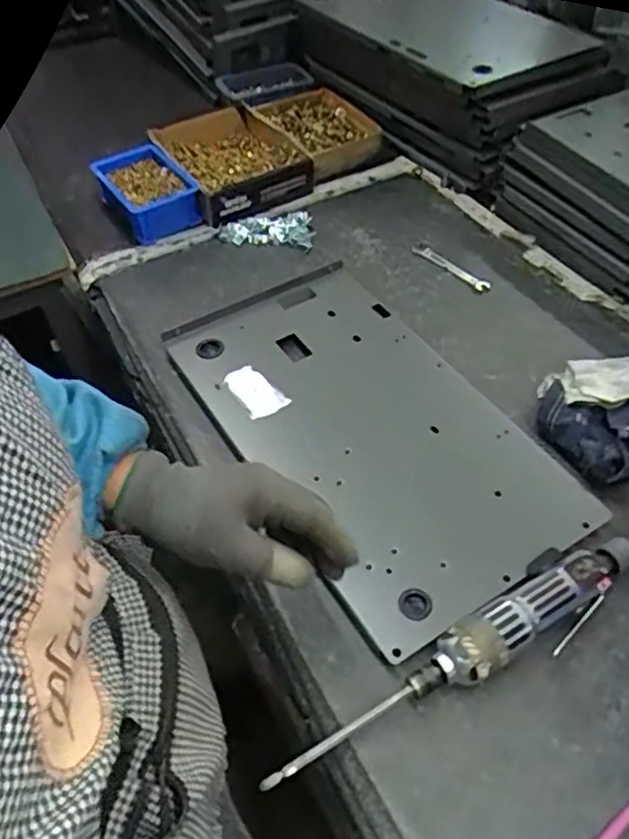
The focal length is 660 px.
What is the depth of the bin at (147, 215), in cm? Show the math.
Opposite edges: (132, 147), (168, 236)
True size parallel to the image plane ≈ 12.9 cm
Size in pixels = √((168 - 132)² + (236 - 147)²) = 96 px
Depth = focal length × true size / size in pixels = 660 × 12.9 / 96 = 88.7 cm
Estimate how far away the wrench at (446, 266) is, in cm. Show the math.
Opposite edges: (413, 246), (489, 290)
True size parallel to the image plane ≈ 9.9 cm
Size in pixels = √((489 - 413)² + (290 - 246)²) = 88 px
Depth = focal length × true size / size in pixels = 660 × 9.9 / 88 = 74.2 cm
